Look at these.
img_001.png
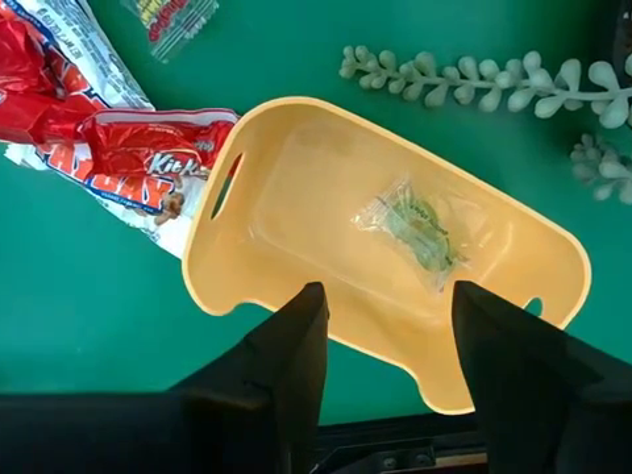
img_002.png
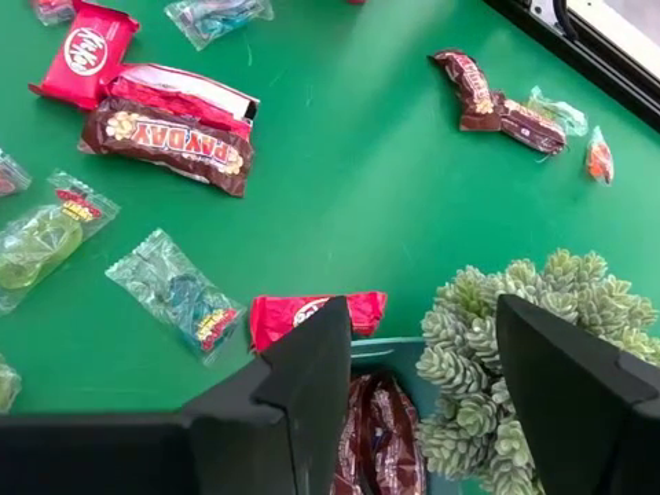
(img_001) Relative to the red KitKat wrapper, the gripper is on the right.
